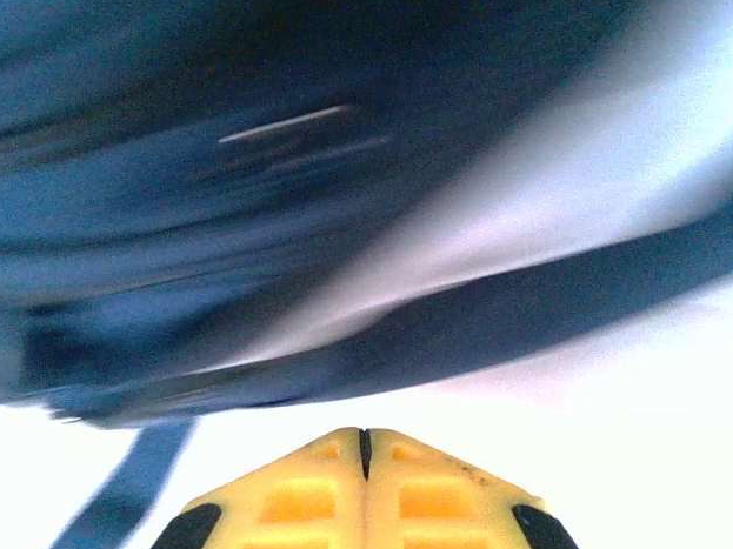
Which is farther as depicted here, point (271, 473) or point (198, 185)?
point (198, 185)

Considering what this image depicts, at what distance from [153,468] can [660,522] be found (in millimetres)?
153

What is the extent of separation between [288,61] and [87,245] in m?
0.096

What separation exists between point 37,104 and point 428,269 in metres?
0.145

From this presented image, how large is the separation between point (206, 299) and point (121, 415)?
5.4 cm

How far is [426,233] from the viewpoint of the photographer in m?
0.142

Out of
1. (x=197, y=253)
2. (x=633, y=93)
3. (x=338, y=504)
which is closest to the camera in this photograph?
(x=338, y=504)

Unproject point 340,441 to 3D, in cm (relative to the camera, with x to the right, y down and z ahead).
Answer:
(-0.5, 3.0, 8.4)

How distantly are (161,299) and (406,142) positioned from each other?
0.100 meters

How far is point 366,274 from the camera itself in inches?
5.78

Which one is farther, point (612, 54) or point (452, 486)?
point (612, 54)

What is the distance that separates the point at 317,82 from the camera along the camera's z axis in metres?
0.141

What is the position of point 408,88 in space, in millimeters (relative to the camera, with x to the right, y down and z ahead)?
(12, -54, 136)

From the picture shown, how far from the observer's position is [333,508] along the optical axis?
6.4 centimetres

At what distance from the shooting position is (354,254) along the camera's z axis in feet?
0.482

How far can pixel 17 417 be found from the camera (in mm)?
171

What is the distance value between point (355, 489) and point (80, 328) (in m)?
0.146

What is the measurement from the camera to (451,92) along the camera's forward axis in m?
0.134

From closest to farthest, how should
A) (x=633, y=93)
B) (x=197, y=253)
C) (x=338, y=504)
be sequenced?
(x=338, y=504) → (x=633, y=93) → (x=197, y=253)

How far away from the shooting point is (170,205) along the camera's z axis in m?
0.156

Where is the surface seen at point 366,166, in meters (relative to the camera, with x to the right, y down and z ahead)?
(0.000, -0.033, 0.142)

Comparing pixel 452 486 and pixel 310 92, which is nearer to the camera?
pixel 452 486

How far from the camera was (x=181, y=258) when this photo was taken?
0.512 feet
